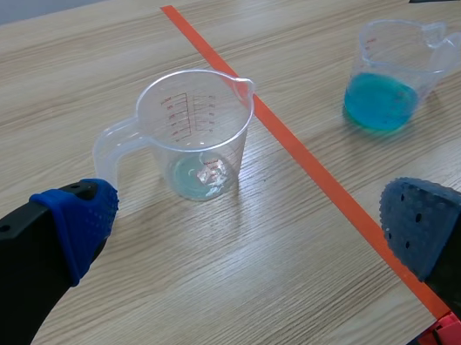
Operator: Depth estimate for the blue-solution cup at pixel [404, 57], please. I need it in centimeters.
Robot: 37.0 centimeters
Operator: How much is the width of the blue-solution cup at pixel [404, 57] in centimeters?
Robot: 7.6 centimeters
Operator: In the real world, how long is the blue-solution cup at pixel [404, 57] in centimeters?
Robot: 11.2 centimeters
